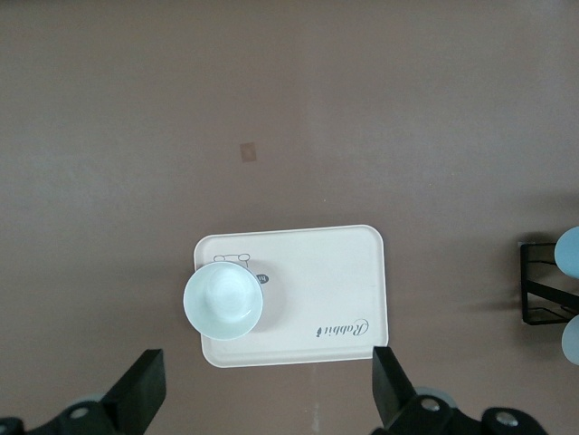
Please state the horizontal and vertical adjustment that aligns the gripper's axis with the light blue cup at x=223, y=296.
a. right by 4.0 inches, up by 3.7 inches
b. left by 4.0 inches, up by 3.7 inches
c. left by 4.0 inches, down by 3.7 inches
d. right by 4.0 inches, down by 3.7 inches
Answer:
c
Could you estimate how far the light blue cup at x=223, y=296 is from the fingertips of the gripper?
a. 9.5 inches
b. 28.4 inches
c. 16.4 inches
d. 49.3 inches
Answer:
c
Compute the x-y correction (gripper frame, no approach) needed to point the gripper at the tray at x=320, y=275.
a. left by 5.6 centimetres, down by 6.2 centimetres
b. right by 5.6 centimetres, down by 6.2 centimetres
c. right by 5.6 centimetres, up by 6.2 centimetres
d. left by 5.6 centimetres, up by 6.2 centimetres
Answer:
b
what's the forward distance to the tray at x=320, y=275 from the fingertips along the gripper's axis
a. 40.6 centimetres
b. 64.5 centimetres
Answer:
a
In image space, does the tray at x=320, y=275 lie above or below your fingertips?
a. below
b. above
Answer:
b
